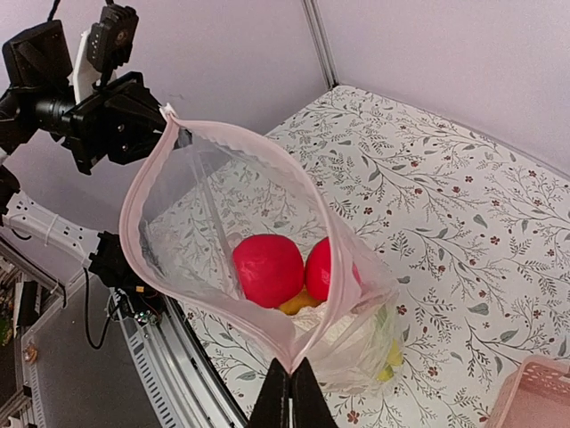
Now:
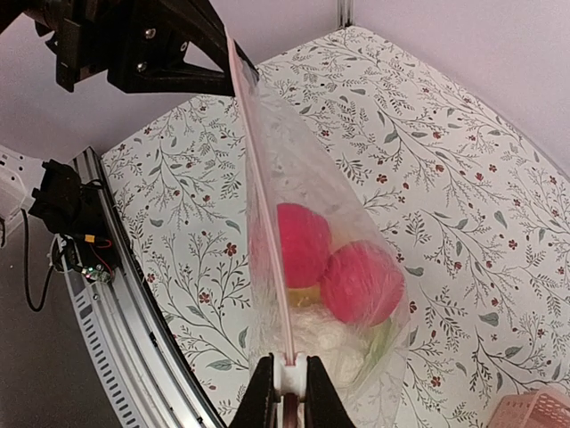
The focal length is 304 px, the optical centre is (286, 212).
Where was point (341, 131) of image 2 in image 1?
[332, 179]
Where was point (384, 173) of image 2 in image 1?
[369, 206]
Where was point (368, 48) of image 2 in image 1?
[351, 103]
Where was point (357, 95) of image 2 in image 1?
[344, 147]
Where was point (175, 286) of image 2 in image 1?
[209, 320]
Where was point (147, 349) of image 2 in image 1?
[189, 372]
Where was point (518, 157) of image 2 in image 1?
[494, 162]
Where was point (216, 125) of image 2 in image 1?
[233, 192]
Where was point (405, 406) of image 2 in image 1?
[406, 396]
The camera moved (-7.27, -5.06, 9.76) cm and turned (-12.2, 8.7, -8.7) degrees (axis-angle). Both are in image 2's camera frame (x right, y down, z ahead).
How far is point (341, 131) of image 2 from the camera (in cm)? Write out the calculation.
Match in image 1: (332, 179)
Lens distortion: small
With the camera's turn undone = (332, 179) rotated by (12.2, -8.7, 8.7) degrees = (296, 116)
Shift in x = 296 - 341 = -45 px
Pixels from centre = 296 - 286 = 10 px
Depth = (focal length * move right - pixels from centre * move ahead) / shift = (304 * (-7.27) - 10 * 9.76) / (-45) = (-2210.08 - 97.6) / (-45) = -2307.68 / (-45) = 51.3 cm
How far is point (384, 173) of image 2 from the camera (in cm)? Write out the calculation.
Match in image 1: (369, 206)
Lens distortion: small
With the camera's turn undone = (369, 206) rotated by (12.2, -8.7, 8.7) degrees = (327, 151)
Shift in x = 327 - 384 = -57 px
Pixels from centre = 327 - 286 = 41 px
Depth = (focal length * move right - pixels from centre * move ahead) / shift = (304 * (-7.27) - 41 * 9.76) / (-57) = (-2210.08 - 400.16) / (-57) = -2610.24 / (-57) = 45.8 cm
